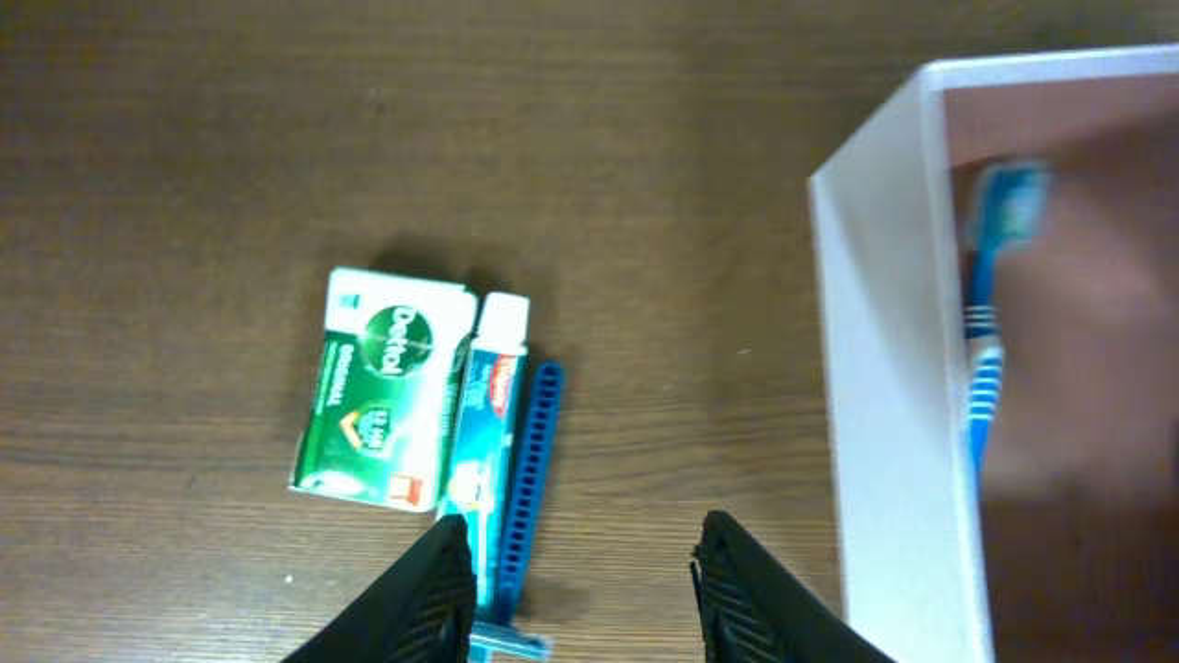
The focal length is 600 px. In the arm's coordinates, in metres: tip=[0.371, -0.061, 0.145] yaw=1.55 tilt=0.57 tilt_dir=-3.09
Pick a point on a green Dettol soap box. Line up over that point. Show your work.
Green Dettol soap box: at (398, 321)
Spot straight below the gripper: (604, 457)
Gap right in the image ≈ -0.078 m
Gap up in the image ≈ 0.052 m
Image right, in the arm's axes = (cos(yaw), sin(yaw)) = (cos(1.55), sin(1.55)) = (0.021, 1.000)
Image up, in the arm's axes = (-sin(yaw), cos(yaw)) = (-1.000, 0.021)
Move = gap right × image right + gap up × image up = -0.078 × (0.021, 1.000) + 0.052 × (-1.000, 0.021) = (-0.054, -0.077) m
New position = tip + move = (0.371, -0.061) + (-0.054, -0.077) = (0.317, -0.138) m
Length of the move = √((-0.054)² + (-0.077)²) = 0.094 m
Already lined up (within 0.02 m)? 0.094 ≥ 0.02, so no
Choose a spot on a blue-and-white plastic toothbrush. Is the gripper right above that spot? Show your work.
Blue-and-white plastic toothbrush: at (1014, 183)
Spot straight below the gripper: (604, 457)
Gap right in the image ≈ 0.165 m
Gap up in the image ≈ 0.112 m
Image right, in the arm's axes = (cos(yaw), sin(yaw)) = (cos(1.55), sin(1.55)) = (0.021, 1.000)
Image up, in the arm's axes = (-sin(yaw), cos(yaw)) = (-1.000, 0.021)
Move = gap right × image right + gap up × image up = 0.165 × (0.021, 1.000) + 0.112 × (-1.000, 0.021) = (-0.109, 0.167) m
New position = tip + move = (0.371, -0.061) + (-0.109, 0.167) = (0.262, 0.106) m
Length of the move = √((-0.109)² + 0.167²) = 0.199 m
Lined up (within 0.02 m)? 0.199 ≥ 0.02, so no
